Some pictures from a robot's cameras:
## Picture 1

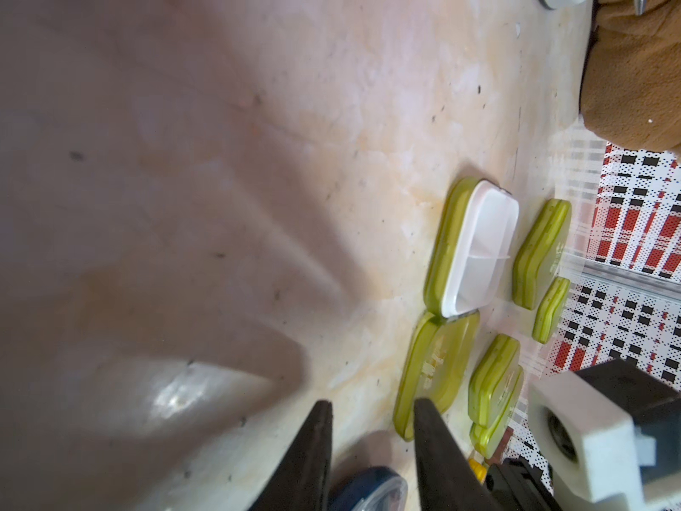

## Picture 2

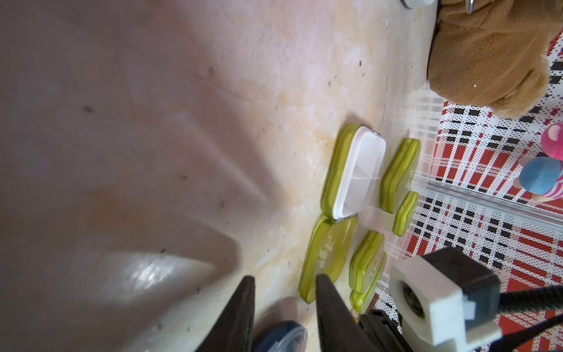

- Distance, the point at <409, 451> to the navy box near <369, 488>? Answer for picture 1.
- Somewhere around 67 millimetres.
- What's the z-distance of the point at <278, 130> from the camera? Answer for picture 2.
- Around 98 millimetres.
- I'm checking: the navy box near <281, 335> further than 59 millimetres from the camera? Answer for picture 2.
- Yes
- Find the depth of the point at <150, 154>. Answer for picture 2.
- Roughly 61 millimetres.
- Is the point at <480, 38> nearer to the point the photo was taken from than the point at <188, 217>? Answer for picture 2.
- No
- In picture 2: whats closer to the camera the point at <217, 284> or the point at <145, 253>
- The point at <145, 253> is in front.
